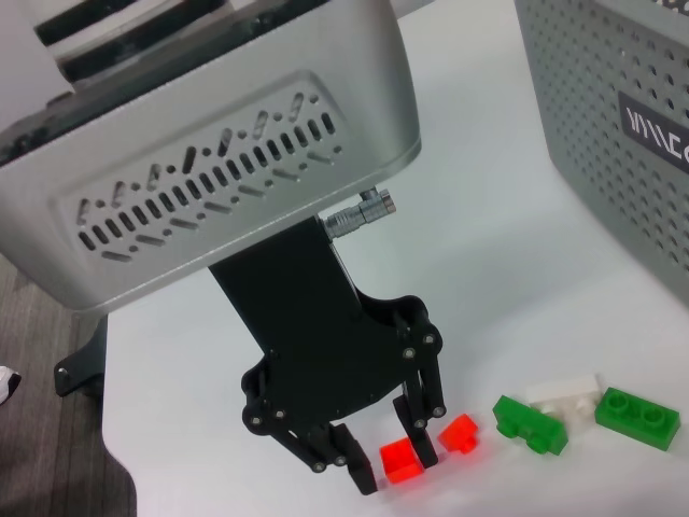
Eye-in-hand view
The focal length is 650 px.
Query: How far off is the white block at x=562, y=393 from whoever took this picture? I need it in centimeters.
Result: 30.0 centimeters
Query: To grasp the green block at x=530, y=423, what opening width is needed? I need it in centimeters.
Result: 1.5 centimeters
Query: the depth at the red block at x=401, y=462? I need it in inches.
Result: 12.0 inches
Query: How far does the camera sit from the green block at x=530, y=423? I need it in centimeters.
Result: 29.6 centimeters
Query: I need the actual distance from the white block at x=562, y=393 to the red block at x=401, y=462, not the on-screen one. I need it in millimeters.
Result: 81 millimeters
